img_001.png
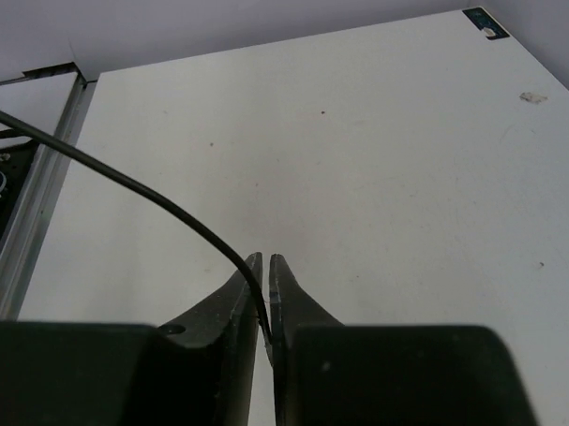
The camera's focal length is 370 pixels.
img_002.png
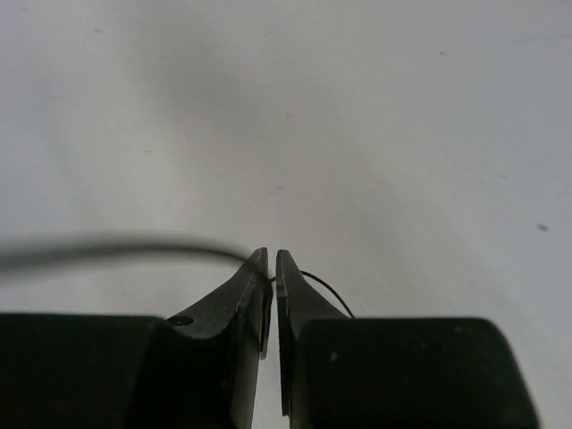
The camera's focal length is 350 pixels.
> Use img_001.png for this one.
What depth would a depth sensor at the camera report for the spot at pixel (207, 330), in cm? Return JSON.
{"value_cm": 7.3}
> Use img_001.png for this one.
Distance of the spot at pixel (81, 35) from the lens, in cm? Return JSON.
{"value_cm": 64.8}
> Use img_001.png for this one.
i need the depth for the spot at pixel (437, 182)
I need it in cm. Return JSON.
{"value_cm": 42.5}
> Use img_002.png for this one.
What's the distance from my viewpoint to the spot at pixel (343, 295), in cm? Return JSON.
{"value_cm": 28.9}
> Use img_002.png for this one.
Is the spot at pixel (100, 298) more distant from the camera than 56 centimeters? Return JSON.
{"value": false}
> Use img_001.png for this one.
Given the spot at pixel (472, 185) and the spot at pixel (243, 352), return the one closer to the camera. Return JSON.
{"value": "spot at pixel (243, 352)"}
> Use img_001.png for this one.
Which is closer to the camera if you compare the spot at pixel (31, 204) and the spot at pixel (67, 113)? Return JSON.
{"value": "spot at pixel (31, 204)"}
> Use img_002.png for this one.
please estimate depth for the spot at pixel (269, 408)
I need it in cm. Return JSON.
{"value_cm": 26.3}
